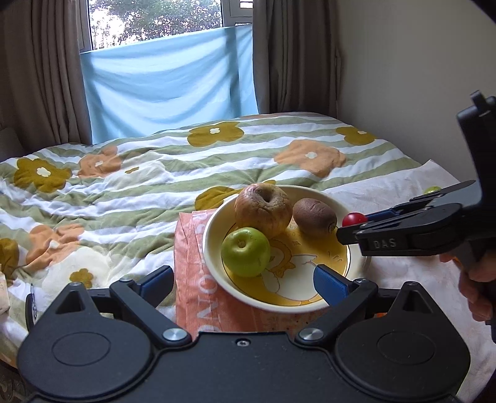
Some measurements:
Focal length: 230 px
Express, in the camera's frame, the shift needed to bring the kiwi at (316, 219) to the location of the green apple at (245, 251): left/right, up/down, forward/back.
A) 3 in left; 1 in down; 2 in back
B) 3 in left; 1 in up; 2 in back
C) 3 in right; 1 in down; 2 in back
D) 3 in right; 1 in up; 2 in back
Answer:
A
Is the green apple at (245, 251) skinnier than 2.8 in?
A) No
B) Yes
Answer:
B
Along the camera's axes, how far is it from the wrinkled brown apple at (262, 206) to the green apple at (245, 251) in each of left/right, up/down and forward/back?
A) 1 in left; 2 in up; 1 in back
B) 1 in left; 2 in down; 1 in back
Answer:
B
